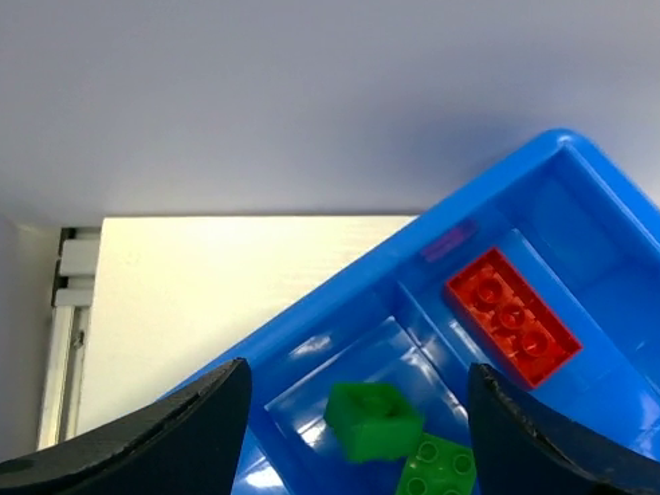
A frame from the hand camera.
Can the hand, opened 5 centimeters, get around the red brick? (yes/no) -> yes
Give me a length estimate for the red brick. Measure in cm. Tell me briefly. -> Maybe 6.4 centimeters.
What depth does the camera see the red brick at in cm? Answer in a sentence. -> It's roughly 25.0 centimeters from the lens.
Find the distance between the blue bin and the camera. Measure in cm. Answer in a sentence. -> It's about 20.3 centimeters away.
